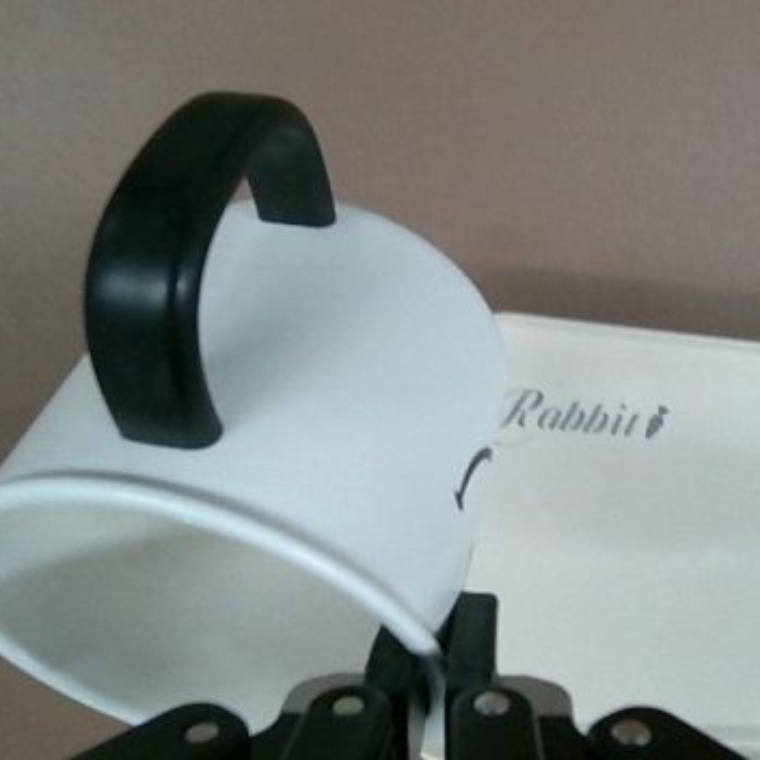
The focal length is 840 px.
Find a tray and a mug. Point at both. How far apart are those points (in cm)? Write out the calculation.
Tray: at (748, 538), depth ≈ 41.3 cm
Mug: at (238, 495), depth ≈ 11.7 cm
Gap in the image plane ≈ 17.7 cm
Depth gap = 41.3 − 11.7 = 29.6 cm
Straight-line distance = √(gap in the image plane² + depth gap²) = √(17.7² + 29.6²) = 34.5 cm
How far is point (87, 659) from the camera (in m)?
0.17
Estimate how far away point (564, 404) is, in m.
0.39
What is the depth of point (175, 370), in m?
0.11
